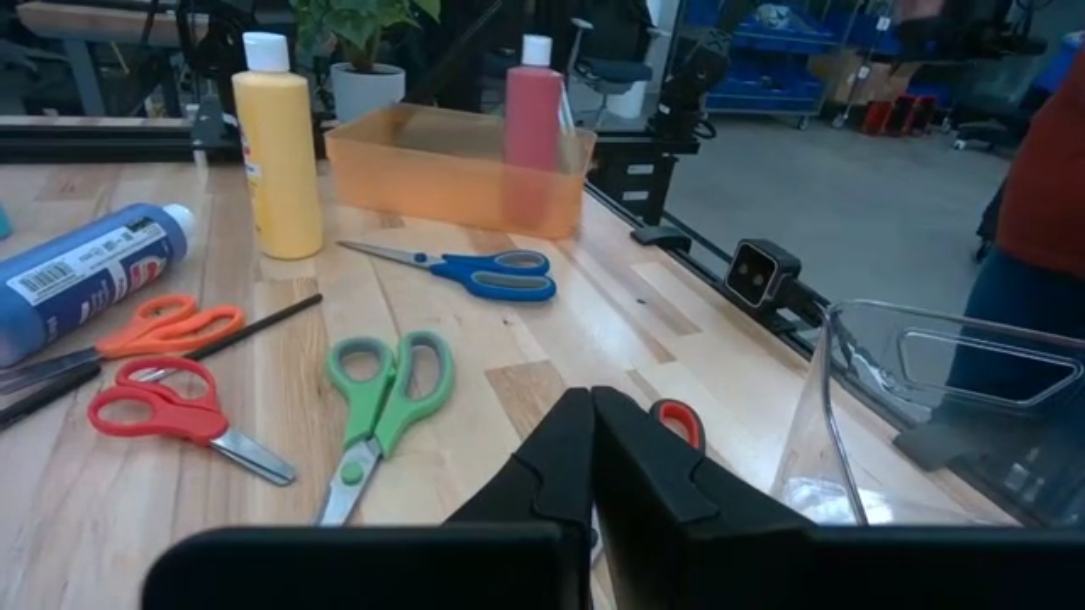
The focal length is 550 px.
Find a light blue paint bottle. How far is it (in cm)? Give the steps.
Position in the image: (89, 268)
Edges: (66, 235), (105, 308)
Apparent size = sqrt((105 - 66)^2 + (308 - 235)^2) = 83 px
Actual size ≈ 4.9 cm
Depth = focal length * actual size / apparent size = 550 * 4.9 / 83 = 32.5 cm
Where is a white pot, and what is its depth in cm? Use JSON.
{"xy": [367, 92], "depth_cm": 71.1}
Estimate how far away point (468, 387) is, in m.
0.34
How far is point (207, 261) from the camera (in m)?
0.43
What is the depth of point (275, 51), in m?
0.39
